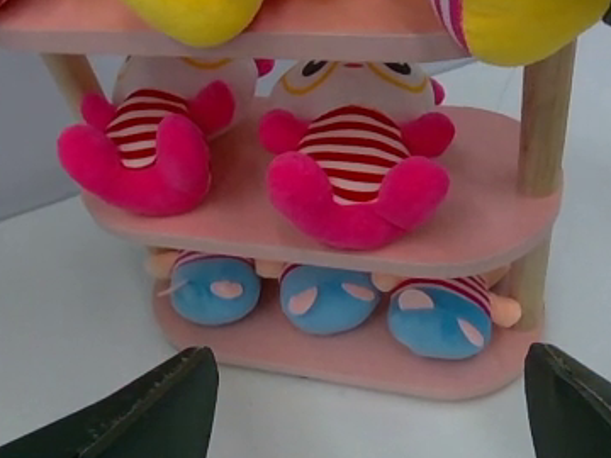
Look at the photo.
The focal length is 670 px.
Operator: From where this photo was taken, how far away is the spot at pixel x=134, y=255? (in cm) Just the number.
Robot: 78.9
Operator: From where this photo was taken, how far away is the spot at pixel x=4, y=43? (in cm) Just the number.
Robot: 42.3
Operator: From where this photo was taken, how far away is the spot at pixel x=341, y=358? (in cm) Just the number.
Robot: 60.2
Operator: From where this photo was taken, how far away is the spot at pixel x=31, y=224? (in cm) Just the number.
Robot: 86.7
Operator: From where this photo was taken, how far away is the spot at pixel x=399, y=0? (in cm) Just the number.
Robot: 34.7
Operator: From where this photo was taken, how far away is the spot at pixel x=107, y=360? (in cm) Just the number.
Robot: 68.4
